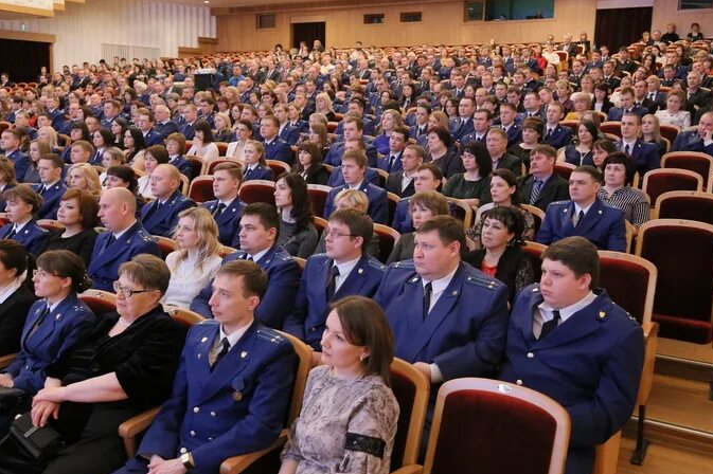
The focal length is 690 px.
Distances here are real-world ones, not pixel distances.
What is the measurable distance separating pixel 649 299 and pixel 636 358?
0.77 m

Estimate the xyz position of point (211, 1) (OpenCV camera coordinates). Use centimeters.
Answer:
(-434, -704, 2067)

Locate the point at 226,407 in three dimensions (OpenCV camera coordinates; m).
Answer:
(-0.40, 0.52, 2.08)

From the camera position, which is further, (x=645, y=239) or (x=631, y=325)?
(x=645, y=239)

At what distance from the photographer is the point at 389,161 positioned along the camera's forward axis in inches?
218

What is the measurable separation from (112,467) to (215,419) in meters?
0.38

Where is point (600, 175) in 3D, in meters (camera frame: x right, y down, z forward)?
(1.25, -0.32, 3.54)

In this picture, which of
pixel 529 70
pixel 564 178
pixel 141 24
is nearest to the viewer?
pixel 564 178

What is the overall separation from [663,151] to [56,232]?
4.54 meters

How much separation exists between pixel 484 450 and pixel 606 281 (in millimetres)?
1337

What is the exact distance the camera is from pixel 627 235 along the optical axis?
348 centimetres

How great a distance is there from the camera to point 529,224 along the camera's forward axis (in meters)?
3.33

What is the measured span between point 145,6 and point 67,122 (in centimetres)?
1314

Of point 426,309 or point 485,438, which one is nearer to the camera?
point 485,438

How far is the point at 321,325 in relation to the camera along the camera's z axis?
281 cm

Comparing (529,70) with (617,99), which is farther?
(529,70)

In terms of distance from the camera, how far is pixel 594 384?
205cm

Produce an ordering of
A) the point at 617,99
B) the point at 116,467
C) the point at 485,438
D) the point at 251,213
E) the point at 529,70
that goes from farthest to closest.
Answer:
the point at 529,70
the point at 617,99
the point at 251,213
the point at 116,467
the point at 485,438

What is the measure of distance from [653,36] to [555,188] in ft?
37.2

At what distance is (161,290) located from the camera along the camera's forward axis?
7.90 feet

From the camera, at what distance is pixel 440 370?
2198 mm

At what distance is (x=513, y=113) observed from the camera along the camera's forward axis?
21.2ft

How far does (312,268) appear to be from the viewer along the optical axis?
2896mm
